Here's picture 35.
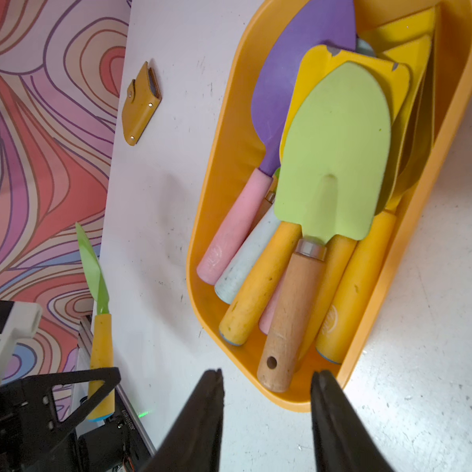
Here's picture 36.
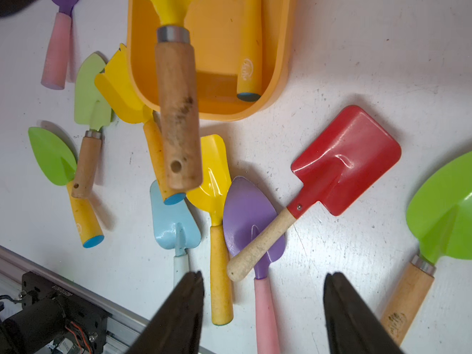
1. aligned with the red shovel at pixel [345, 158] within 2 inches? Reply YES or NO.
NO.
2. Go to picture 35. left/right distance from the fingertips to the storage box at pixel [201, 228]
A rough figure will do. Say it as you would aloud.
Left three inches.
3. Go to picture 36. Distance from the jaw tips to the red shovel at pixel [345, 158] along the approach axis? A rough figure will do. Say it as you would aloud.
Six inches.
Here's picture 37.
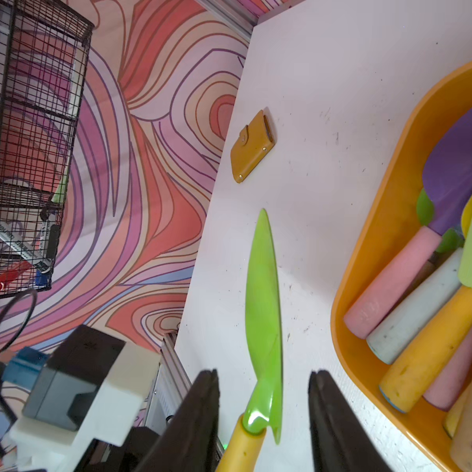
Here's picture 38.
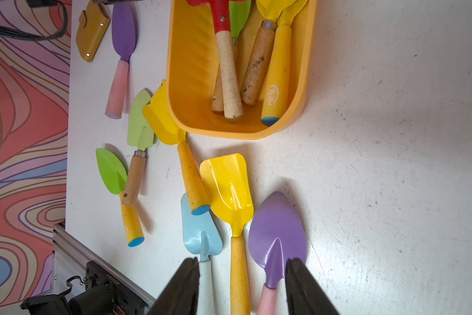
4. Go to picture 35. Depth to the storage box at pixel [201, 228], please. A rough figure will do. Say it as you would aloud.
Ten inches.
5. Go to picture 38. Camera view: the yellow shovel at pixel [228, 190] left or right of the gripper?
Left.
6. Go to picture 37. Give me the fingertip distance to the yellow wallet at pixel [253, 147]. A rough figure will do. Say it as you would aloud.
Seventeen inches.
